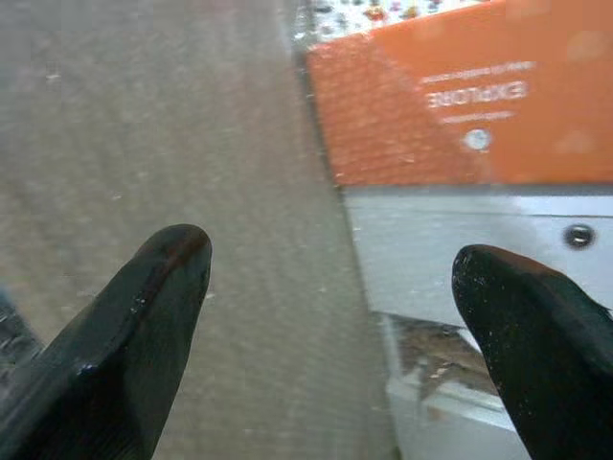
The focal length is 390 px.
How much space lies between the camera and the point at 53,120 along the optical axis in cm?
18.2

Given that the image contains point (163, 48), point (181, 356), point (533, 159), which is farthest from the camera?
point (533, 159)

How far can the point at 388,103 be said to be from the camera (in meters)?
0.32

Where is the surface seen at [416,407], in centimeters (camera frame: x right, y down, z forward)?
(14.0, 23.5, 50.8)

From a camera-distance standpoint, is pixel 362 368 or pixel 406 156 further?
pixel 362 368

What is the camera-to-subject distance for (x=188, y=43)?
241mm

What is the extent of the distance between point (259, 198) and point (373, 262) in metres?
0.17

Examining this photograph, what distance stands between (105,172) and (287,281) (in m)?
0.18

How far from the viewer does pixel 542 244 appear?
1.070 feet

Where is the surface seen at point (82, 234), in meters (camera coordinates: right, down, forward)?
(-0.112, 0.003, 0.194)

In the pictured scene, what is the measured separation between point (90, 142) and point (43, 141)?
0.82 inches

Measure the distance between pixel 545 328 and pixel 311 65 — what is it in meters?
0.32

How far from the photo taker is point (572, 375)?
0.199 ft

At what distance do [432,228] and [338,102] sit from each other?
144 mm

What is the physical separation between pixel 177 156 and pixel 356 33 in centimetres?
18.0

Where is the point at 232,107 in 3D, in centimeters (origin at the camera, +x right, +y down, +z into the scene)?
(-5.4, -8.4, 27.4)

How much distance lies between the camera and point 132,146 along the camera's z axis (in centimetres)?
21.3

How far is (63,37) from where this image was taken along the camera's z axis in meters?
0.18

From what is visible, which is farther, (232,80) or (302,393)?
(302,393)

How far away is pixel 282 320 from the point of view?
13.02 inches

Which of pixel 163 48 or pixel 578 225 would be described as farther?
pixel 578 225

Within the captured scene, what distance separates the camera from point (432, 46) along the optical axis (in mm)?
289

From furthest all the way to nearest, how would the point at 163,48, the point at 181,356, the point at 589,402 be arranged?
the point at 163,48, the point at 181,356, the point at 589,402
